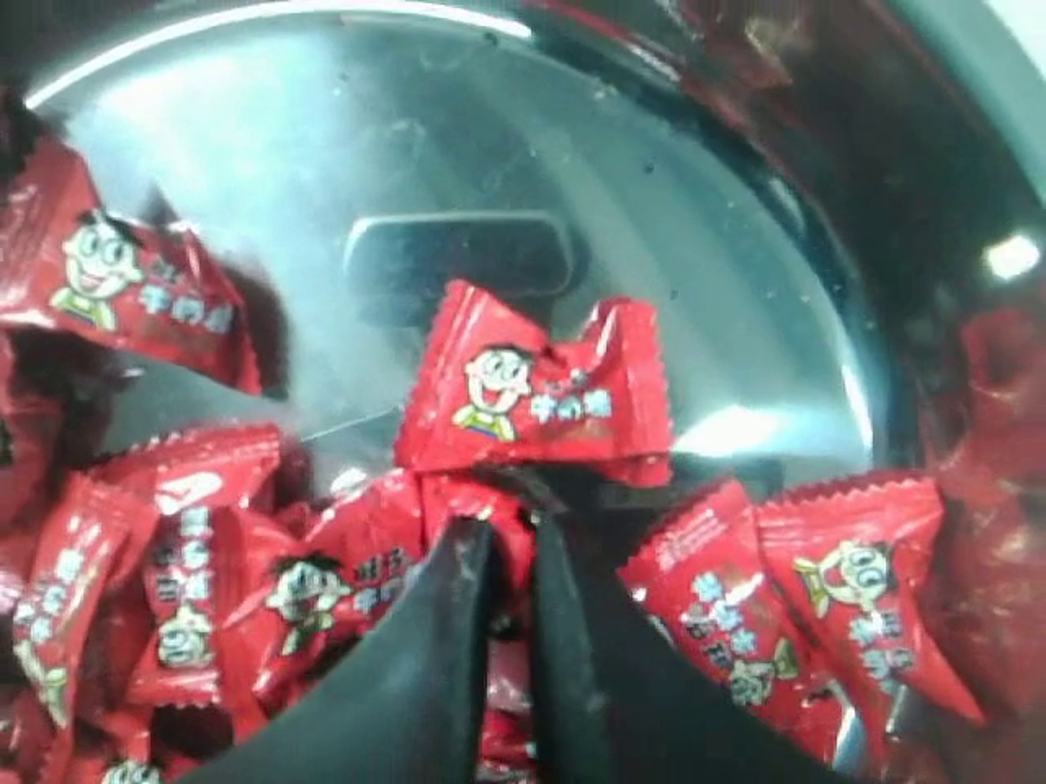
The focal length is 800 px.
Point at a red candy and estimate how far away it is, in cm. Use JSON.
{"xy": [502, 392], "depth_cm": 11.3}
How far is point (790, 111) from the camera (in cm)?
12.0
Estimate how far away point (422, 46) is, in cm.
12.8
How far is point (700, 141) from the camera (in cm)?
13.0
